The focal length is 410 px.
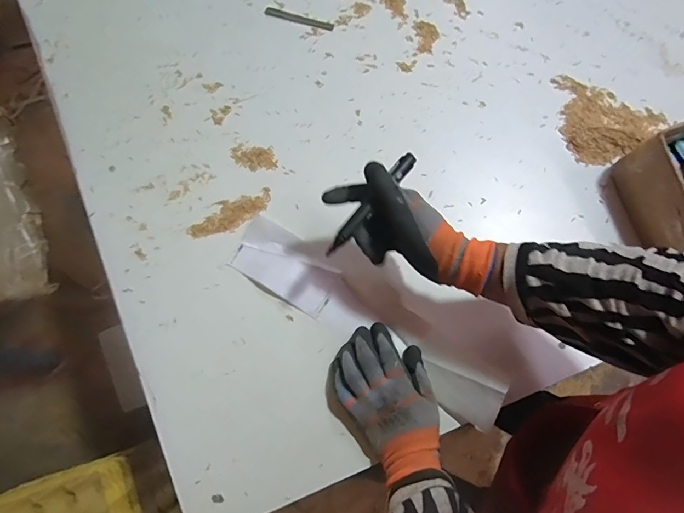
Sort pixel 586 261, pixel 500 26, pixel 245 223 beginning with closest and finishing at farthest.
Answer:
pixel 586 261, pixel 245 223, pixel 500 26

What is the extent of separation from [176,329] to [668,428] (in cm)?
48.9

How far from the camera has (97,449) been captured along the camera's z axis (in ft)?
4.490

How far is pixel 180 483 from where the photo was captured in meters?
0.481

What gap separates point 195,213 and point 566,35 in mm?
583

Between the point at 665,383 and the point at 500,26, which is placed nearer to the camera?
the point at 665,383

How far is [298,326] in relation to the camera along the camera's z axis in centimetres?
51.6

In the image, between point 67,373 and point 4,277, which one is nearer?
point 4,277

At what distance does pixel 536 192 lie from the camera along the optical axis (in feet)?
1.781

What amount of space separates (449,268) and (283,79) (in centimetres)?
37.8

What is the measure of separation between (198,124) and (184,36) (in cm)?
14.5

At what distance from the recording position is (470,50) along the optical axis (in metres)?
0.593

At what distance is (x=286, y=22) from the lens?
611 mm

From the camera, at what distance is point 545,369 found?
1.600 feet

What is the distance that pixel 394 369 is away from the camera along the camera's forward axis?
0.459 metres

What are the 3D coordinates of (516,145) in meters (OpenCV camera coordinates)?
(0.236, -0.150, 0.556)

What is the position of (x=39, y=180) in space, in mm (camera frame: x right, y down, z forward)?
(-975, -242, 1399)

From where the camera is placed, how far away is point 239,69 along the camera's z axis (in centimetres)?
59.9

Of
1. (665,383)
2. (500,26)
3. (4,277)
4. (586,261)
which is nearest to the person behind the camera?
(665,383)

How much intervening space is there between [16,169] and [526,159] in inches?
33.84

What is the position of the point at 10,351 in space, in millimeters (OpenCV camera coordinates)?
(-987, 286, 1277)

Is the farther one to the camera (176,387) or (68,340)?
(68,340)

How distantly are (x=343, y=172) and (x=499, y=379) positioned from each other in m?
0.322
